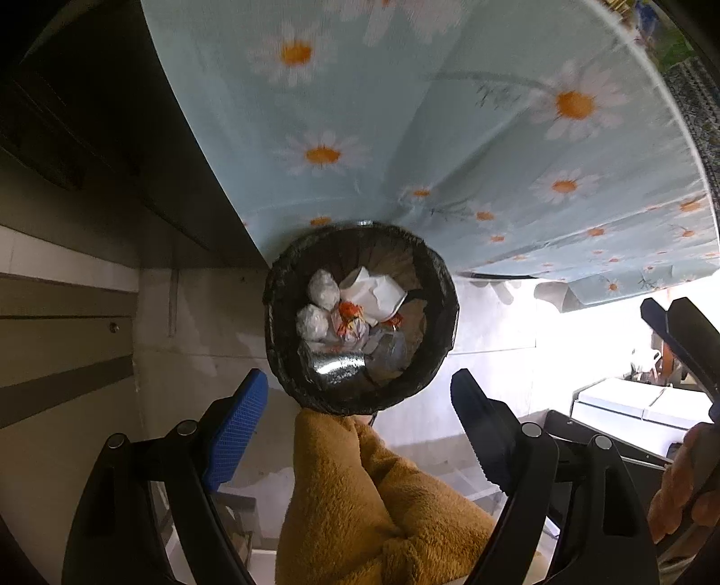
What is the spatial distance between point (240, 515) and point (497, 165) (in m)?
1.228

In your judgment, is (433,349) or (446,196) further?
(433,349)

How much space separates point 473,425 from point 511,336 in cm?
111.0

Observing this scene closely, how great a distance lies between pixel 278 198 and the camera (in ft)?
0.740

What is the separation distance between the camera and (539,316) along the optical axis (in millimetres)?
1064

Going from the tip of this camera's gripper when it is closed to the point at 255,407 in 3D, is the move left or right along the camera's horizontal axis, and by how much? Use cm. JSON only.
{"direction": "left", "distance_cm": 4.2}

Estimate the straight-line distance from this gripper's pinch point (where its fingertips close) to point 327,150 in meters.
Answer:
0.138

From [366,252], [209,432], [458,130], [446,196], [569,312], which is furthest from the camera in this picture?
[569,312]

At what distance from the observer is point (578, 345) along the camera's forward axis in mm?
1124

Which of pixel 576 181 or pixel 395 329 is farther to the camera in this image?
pixel 395 329

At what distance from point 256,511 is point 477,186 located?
116.1 centimetres

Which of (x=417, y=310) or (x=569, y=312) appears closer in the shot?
(x=417, y=310)

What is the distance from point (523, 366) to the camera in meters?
1.037

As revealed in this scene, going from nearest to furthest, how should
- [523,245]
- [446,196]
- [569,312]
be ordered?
[446,196]
[523,245]
[569,312]

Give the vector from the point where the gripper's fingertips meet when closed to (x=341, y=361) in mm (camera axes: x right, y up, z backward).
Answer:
(-27, -49, -248)

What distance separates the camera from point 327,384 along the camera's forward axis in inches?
14.04

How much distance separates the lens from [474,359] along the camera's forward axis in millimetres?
986

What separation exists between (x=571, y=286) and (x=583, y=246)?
415mm

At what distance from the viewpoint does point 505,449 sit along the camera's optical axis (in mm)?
66

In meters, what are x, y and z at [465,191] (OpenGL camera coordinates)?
(0.089, 0.093, -0.212)

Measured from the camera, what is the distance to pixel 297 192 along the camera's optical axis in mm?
222

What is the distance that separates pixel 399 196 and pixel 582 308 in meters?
0.770

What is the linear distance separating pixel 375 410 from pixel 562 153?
0.337 meters

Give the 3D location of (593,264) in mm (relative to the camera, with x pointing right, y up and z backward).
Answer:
(433, 68, -380)

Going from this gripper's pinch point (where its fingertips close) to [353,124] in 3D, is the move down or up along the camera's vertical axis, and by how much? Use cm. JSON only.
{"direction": "up", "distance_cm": 13.3}

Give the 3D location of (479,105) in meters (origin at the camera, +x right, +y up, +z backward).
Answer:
(0.059, 0.096, -0.103)

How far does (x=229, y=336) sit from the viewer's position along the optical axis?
31.18 inches
